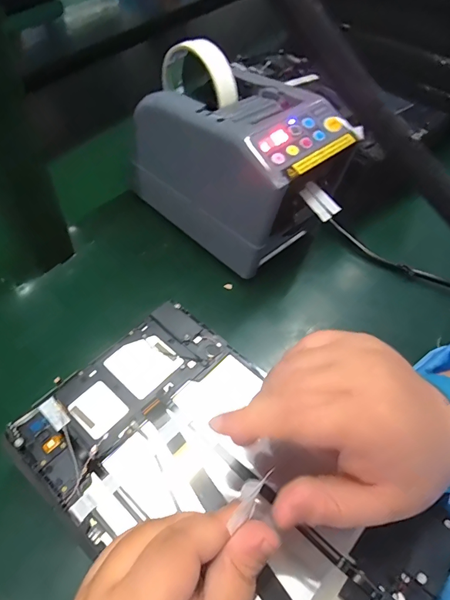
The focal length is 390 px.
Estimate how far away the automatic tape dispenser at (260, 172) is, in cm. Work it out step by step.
Edge pixels: (138, 104), (336, 213)
True size ≈ 21.4 cm
Apparent size = √((336 - 138)² + (213 - 104)²) = 226 px
Depth = focal length × true size / apparent size = 390 × 21.4 / 226 = 36.9 cm
